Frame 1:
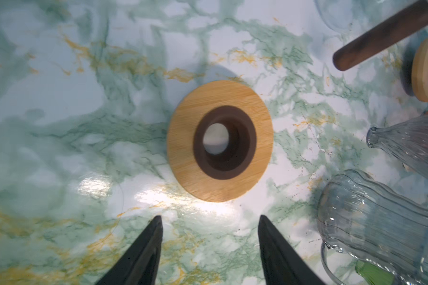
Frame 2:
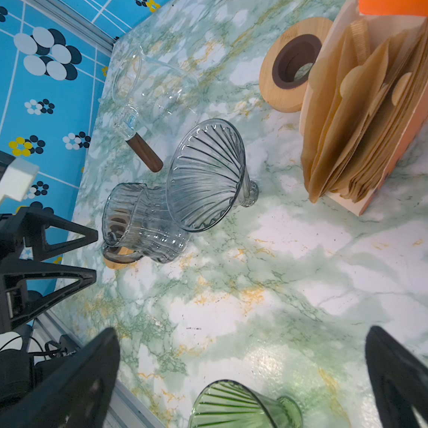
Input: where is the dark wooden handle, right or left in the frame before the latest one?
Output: Right.
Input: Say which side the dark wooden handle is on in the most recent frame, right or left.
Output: Left.
